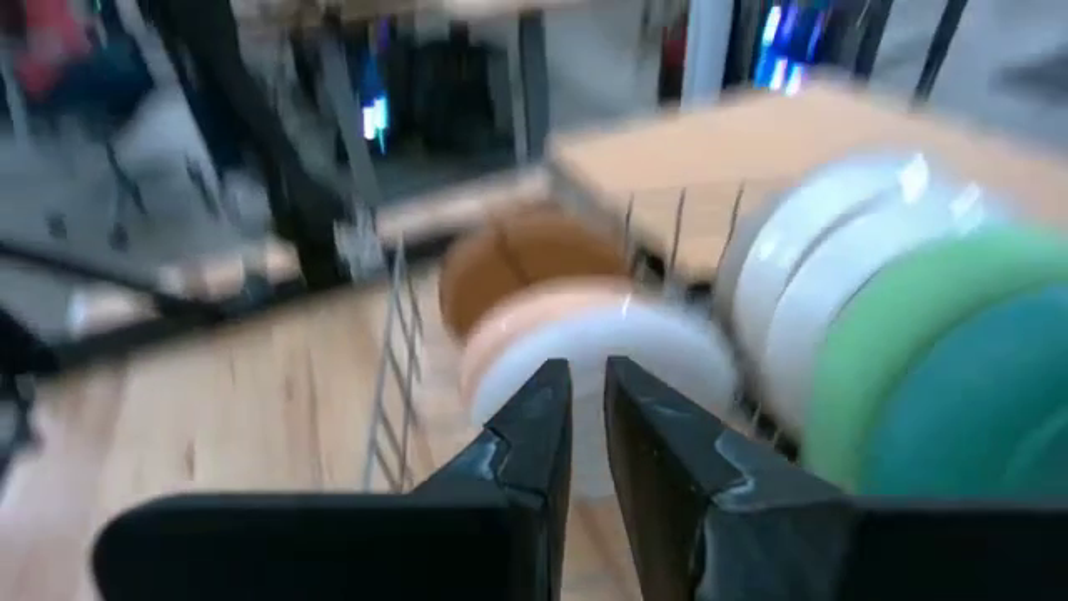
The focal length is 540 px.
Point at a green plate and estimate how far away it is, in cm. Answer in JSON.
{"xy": [965, 272], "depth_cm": 30.3}
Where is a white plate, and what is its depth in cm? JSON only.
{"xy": [673, 343], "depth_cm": 35.6}
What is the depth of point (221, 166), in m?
2.610
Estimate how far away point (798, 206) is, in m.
0.415
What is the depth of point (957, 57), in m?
2.643
